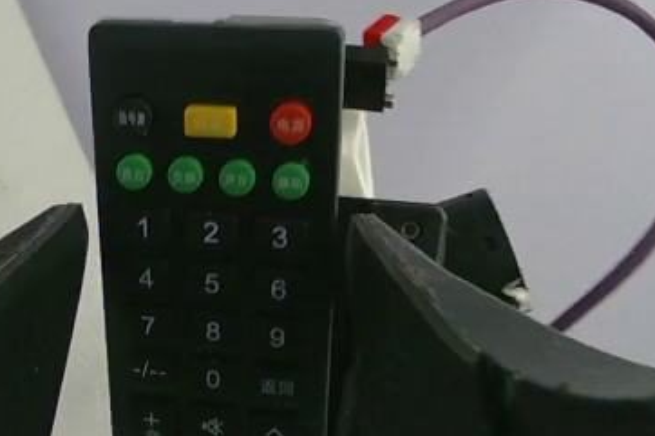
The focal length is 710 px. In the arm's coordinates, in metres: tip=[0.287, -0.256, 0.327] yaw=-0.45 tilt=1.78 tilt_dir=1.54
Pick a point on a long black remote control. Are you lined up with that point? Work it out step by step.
Long black remote control: at (214, 116)
Spot straight below the gripper: left of the image
Error right in the image ≈ -0.024 m, after correcting for the viewing angle (in raw pixels, the point is right of the landing spot)
Error up in the image ≈ -0.007 m
Image right, in the arm's axes = (cos(yaw), sin(yaw)) = (cos(-0.45), sin(-0.45)) = (0.900, -0.435)
Image up, in the arm's axes = (-sin(yaw), cos(yaw)) = (0.435, 0.900)
Move = error right × image right + error up × image up = -0.024 × (0.900, -0.435) + (-0.007) × (0.435, 0.900) = (-0.025, 0.004) m
Target = tip + move = (0.287, -0.256) + (-0.025, 0.004) = (0.262, -0.252) m
Length of the move = √((-0.025)² + 0.004²) = 0.025 m
Lined up (within 0.02 m)? 0.025 ≥ 0.02, so no
